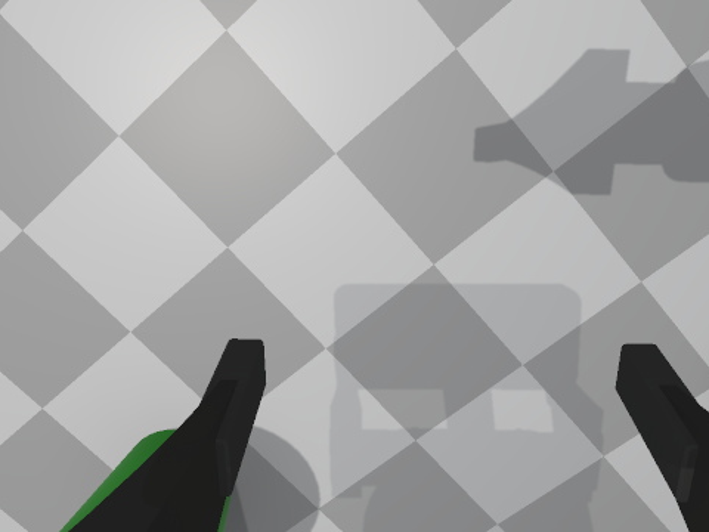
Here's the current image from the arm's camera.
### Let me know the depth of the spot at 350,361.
29.3 cm

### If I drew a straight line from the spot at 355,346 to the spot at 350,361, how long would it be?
0.7 cm

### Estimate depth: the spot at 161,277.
28.7 cm

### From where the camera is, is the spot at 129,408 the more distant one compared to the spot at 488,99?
Yes

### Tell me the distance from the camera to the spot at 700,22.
23.7 cm

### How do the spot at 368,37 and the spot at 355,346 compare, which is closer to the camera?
The spot at 368,37

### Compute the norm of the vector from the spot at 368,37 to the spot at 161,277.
12.3 cm

